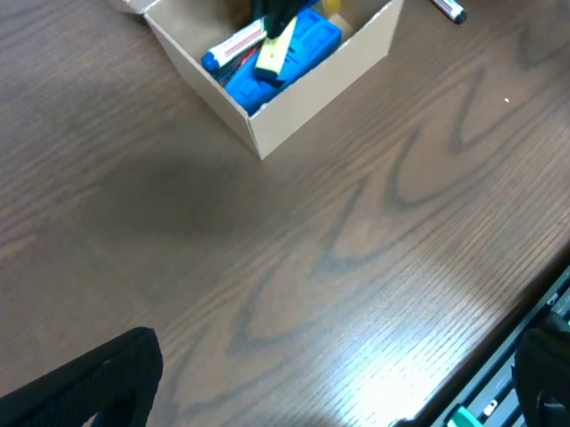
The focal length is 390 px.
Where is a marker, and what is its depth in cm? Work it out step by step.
Location: (253, 33)
Edge pixels: (203, 66), (264, 26)
Apparent size = √((264 - 203)² + (66 - 26)²) = 73 px
Actual size ≈ 6.4 cm
Depth = focal length · actual size / apparent size = 390 · 6.4 / 73 = 34.2 cm
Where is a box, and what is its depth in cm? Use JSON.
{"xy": [192, 24], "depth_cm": 37.6}
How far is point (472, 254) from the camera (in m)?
0.396
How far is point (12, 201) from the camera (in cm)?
38.4
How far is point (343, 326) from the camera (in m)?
0.374
